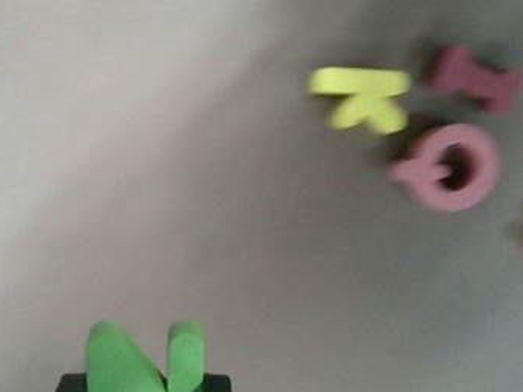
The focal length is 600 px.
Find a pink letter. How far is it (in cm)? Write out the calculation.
Location: (425, 173)
Opposite edges: (419, 200), (485, 133)
Apparent size = sqrt((485 - 419)**2 + (200 - 133)**2) = 94 px
Physical size ~ 3.5 cm
Distance from the camera = focal length * physical size / apparent size = 600 * 3.5 / 94 = 22.3 cm
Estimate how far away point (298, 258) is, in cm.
22.9
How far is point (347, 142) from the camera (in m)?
0.224
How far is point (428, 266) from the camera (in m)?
0.236
